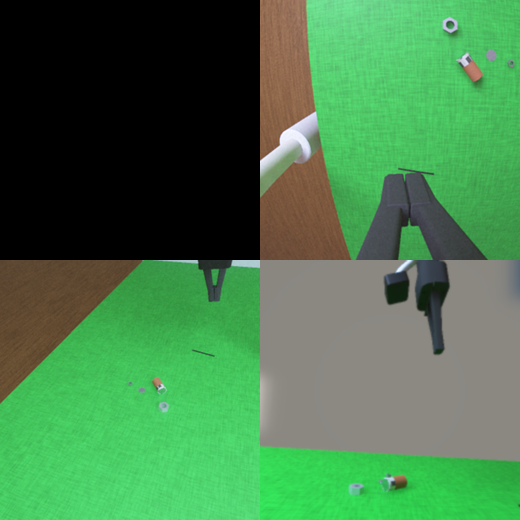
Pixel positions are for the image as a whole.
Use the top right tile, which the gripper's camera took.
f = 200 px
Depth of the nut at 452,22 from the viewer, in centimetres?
30.7
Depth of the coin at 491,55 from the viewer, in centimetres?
32.4
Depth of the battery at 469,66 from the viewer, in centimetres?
31.7
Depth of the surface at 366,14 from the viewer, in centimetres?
32.7
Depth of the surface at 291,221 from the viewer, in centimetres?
175.7
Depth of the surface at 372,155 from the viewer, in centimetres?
43.4
